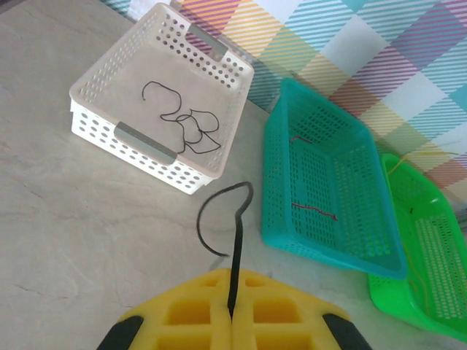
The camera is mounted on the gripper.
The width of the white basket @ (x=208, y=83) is 21 cm.
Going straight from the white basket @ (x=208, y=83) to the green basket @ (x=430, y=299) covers 67 cm.
